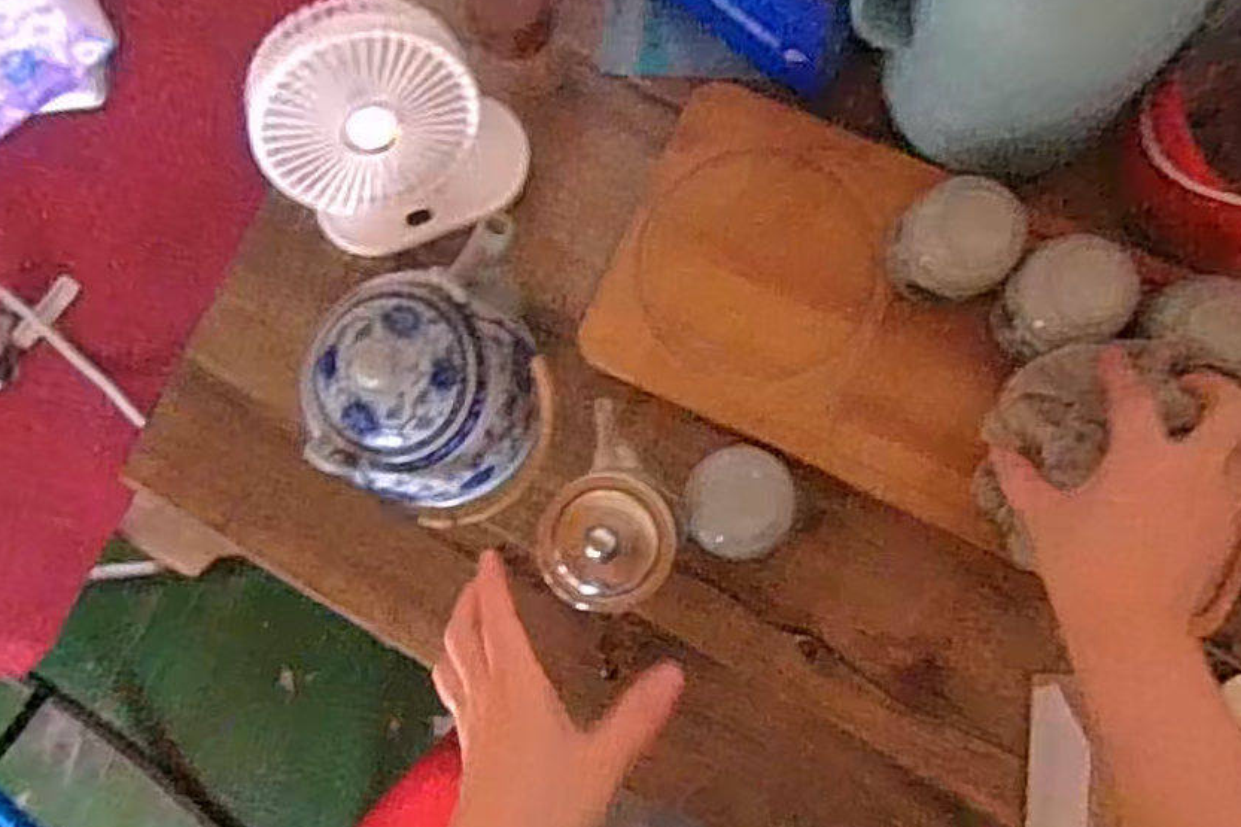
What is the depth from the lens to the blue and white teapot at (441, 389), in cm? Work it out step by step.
Edges: (485, 220), (485, 517)
True span across the view ≈ 17.8 cm
Apparent span = 517 - 220 = 297 px
Focal length ≈ 980 px
Depth = focal length · true span / apparent span = 980 · 17.8 / 297 = 58.7 cm
